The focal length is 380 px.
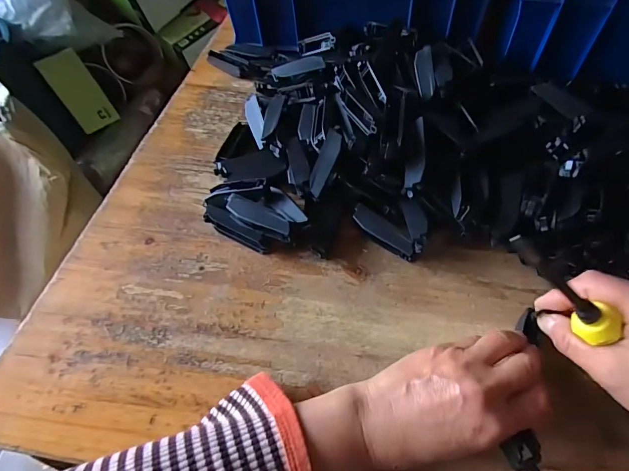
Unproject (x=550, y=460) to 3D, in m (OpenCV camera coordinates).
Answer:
(0.160, 0.153, 0.240)

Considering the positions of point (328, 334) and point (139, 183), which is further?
point (139, 183)

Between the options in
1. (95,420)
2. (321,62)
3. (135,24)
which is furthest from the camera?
(135,24)

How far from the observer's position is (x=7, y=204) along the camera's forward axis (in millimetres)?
867

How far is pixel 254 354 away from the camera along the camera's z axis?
0.300 m

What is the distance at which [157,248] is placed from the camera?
0.363 meters

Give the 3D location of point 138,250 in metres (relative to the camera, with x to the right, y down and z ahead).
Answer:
(-0.158, 0.014, 0.362)

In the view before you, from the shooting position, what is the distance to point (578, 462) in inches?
9.35

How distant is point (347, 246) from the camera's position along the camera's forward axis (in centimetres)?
34.8

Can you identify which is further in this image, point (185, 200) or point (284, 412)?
point (185, 200)

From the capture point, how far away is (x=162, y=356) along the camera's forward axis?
305 millimetres

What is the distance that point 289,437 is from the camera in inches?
8.60

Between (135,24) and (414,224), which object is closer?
(414,224)

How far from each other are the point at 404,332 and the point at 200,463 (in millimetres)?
168

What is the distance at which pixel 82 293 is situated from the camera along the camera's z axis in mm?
340

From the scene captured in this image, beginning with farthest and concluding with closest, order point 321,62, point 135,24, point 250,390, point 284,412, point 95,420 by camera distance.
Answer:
1. point 135,24
2. point 321,62
3. point 95,420
4. point 250,390
5. point 284,412

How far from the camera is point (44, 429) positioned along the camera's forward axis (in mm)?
285

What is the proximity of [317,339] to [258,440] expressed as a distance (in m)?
0.096

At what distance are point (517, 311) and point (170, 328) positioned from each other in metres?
0.287

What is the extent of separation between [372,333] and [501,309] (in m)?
0.113

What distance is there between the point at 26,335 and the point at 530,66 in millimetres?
575

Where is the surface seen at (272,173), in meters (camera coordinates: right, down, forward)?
(-0.040, -0.062, 0.384)

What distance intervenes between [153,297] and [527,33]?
1.566 feet
